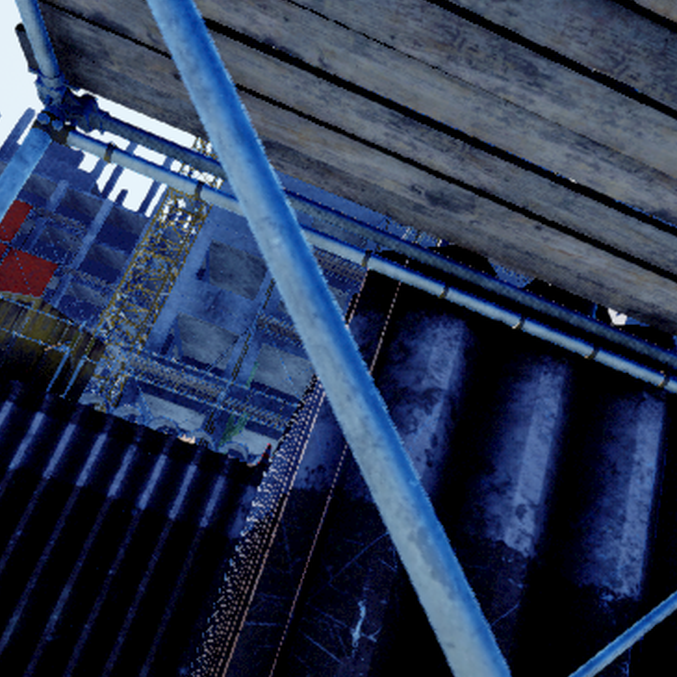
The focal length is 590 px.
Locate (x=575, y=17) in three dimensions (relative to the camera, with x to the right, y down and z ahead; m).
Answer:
(0.58, -0.77, 1.45)

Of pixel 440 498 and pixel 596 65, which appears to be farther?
pixel 440 498

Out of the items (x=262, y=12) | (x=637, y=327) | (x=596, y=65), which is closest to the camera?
(x=596, y=65)

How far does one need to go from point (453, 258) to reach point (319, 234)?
0.65 meters

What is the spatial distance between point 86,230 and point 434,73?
55757 millimetres

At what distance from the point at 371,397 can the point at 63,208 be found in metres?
64.2

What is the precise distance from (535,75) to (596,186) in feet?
1.51

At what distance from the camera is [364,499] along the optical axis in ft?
7.48

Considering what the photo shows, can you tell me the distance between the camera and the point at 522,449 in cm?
241

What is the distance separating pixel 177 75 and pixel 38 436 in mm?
8962

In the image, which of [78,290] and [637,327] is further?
[78,290]

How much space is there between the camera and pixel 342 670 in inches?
78.3

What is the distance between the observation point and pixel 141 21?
1943 millimetres

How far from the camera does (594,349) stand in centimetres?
246

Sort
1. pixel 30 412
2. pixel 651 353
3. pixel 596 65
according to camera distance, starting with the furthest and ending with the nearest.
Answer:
1. pixel 30 412
2. pixel 651 353
3. pixel 596 65

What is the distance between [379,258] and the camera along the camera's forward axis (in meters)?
2.42

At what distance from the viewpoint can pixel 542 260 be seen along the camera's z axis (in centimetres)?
232

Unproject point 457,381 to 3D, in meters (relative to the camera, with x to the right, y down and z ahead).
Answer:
(0.51, 0.19, 2.50)

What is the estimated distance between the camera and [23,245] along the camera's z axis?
52.0 m

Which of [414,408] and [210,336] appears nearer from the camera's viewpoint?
[414,408]

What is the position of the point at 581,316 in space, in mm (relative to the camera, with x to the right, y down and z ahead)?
(1054, -89, 2512)

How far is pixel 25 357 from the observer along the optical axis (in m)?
11.1

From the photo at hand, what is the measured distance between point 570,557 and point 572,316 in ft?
3.38
